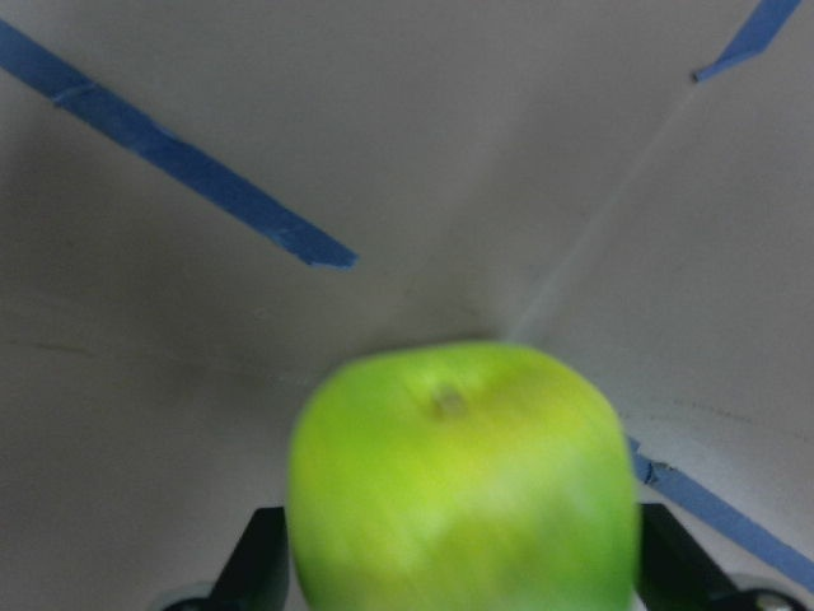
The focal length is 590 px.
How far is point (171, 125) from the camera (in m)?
0.151
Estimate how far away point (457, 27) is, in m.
0.155
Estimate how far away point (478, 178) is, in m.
0.165
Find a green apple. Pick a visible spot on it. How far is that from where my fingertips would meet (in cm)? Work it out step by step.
Where the fingertips would meet: at (456, 519), depth ≈ 16.0 cm
Green apple: at (463, 490), depth ≈ 14.3 cm
Forward = object depth − fingertip depth = 14.3 − 16.0 = -1.7 cm
Right of the fingertips ≈ 0.0 cm
Down from the fingertips ≈ -1.3 cm
Distance = √(forward² + right² + down²) = √((-1.7)² + 0.0² + (-1.3)²) = 2.1 cm
